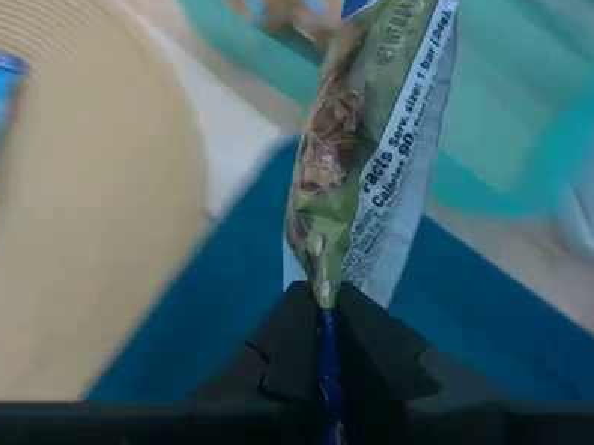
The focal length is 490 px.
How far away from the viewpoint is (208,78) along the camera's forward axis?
32.1cm

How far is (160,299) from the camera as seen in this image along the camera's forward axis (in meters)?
0.28

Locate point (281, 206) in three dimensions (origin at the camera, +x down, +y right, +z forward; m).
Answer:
(-0.010, -0.010, 0.299)

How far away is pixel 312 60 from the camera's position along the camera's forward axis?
0.30 m

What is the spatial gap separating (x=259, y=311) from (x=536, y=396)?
0.17 metres

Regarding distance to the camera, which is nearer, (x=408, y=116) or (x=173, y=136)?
(x=408, y=116)

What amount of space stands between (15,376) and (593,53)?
424 mm

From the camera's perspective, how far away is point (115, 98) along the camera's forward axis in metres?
0.31

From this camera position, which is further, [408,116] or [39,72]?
[39,72]

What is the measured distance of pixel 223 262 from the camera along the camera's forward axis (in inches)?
11.60

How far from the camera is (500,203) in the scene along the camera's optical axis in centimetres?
29.4

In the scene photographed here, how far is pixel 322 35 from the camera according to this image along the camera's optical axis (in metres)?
0.29

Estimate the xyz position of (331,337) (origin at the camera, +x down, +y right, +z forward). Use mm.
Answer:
(21, 6, 89)

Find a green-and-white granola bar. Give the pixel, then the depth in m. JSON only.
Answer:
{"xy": [367, 139], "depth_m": 0.103}

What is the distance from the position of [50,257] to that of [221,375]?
0.26m

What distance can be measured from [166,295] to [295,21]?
0.18 meters

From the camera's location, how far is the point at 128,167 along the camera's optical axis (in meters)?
0.30
